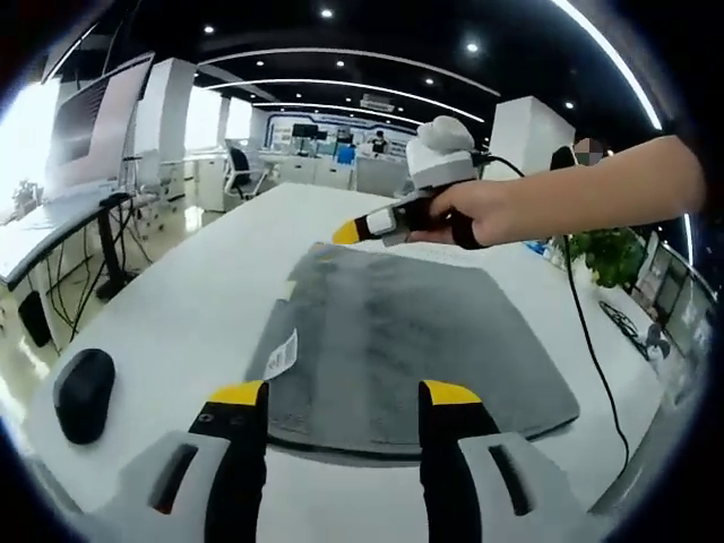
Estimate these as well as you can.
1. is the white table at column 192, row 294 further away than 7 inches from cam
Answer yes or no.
Yes.
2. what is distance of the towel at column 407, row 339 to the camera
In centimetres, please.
Looks like 25 centimetres.
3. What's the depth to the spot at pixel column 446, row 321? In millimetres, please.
Roughly 290 millimetres from the viewpoint.
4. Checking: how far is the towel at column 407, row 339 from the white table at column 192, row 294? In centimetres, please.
That's roughly 26 centimetres.
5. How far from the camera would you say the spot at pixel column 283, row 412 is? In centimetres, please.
The camera is 15 centimetres from the spot at pixel column 283, row 412.
